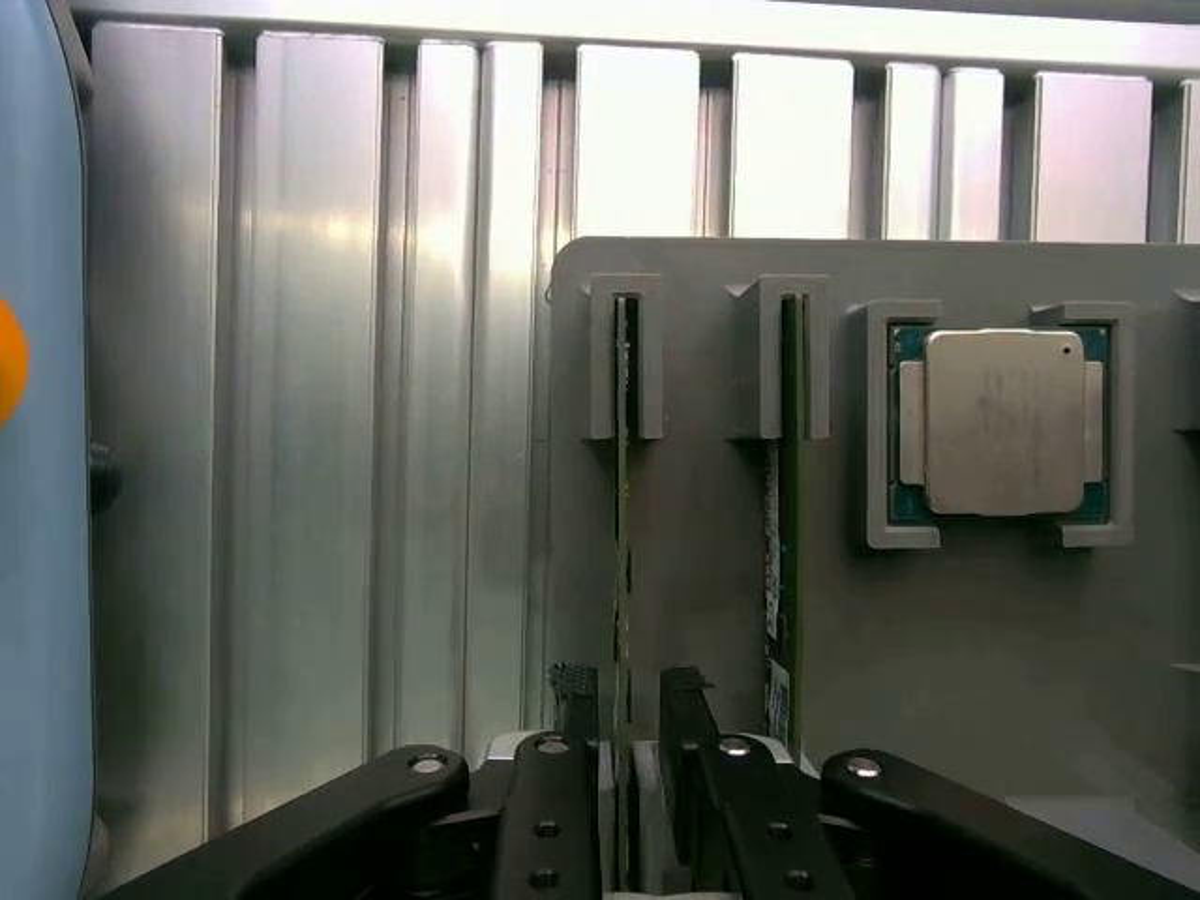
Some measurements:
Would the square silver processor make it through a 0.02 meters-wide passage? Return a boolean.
False

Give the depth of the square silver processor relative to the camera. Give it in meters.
About 0.169 meters from the camera.

